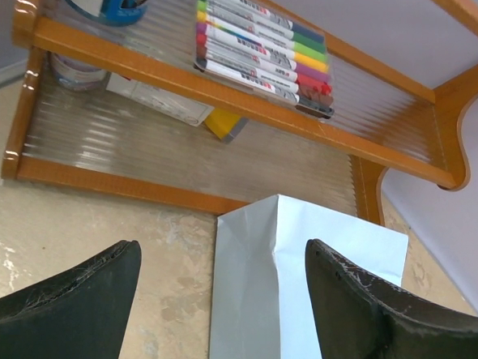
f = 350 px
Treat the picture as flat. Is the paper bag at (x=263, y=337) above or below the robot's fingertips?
In the picture, the paper bag at (x=263, y=337) is below the robot's fingertips.

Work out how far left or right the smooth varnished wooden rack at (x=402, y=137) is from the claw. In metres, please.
0.204 metres to the right, approximately.

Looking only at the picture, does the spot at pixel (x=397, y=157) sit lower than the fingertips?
No.

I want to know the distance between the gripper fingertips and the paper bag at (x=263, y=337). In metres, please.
Around 0.187 metres to the paper bag at (x=263, y=337).

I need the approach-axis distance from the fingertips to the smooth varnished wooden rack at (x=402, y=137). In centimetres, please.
24.4 centimetres.

